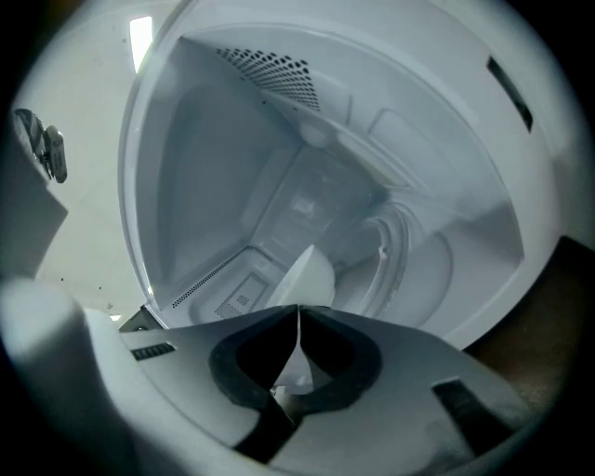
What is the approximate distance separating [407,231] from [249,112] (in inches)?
6.42

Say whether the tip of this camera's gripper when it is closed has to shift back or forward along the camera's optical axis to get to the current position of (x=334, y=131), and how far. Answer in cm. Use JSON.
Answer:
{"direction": "back", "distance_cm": 2.3}

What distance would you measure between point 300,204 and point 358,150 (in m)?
0.22

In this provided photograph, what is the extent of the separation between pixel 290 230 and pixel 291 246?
0.04 m

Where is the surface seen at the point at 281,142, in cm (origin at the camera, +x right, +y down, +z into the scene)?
(-2.5, -13.0, 17.3)

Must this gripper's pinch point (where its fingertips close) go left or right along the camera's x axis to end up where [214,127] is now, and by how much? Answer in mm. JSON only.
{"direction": "left", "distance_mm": 52}

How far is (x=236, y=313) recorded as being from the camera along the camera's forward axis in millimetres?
232

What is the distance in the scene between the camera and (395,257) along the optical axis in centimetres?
9.7

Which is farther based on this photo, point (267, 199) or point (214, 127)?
point (267, 199)

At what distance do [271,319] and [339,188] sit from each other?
261 mm

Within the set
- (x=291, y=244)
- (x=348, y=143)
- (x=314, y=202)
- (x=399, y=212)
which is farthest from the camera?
(x=291, y=244)

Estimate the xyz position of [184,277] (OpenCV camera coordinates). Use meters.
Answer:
(-0.161, 0.058, 0.162)

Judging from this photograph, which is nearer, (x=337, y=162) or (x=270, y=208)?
(x=337, y=162)

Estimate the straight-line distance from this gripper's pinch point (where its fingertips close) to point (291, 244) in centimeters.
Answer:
24.7

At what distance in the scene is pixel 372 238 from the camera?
143mm

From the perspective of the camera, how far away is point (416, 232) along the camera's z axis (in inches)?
3.59

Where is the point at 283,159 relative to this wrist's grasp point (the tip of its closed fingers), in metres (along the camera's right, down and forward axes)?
(-0.020, -0.185, 0.116)

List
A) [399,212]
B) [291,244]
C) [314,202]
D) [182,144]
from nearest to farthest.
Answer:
[182,144] → [399,212] → [314,202] → [291,244]

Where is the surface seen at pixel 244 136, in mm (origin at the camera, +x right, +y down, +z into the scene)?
(-50, -92, 108)

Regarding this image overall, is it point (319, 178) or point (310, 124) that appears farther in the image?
point (319, 178)

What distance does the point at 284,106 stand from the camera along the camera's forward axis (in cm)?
8.6

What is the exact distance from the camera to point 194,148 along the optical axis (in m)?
0.07

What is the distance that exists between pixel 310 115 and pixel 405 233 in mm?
118

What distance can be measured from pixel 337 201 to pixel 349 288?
0.663 ft

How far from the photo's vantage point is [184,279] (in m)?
0.16

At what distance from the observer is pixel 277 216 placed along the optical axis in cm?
32.8

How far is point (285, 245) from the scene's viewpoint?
0.36 metres
